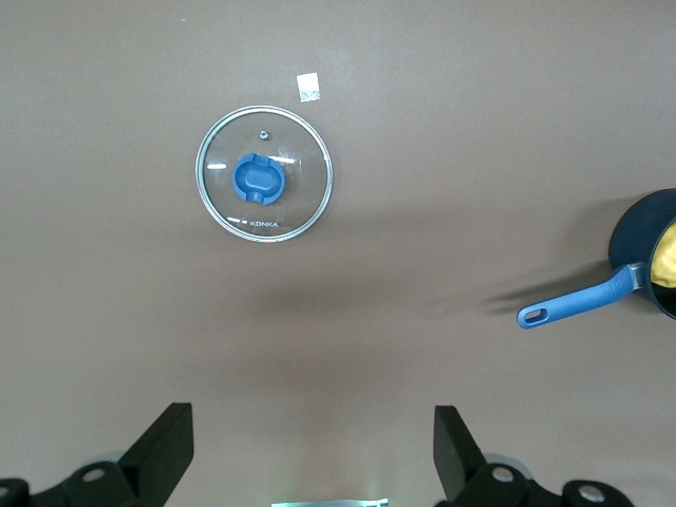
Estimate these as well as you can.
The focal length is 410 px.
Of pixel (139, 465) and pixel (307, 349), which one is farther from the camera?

pixel (307, 349)

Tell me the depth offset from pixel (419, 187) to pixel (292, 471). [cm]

12.5 cm

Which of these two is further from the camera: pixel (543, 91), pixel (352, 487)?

pixel (352, 487)

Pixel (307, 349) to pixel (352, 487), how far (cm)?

26.5 cm

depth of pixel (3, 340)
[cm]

57.5 cm

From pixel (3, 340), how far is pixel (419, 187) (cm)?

61.8 cm

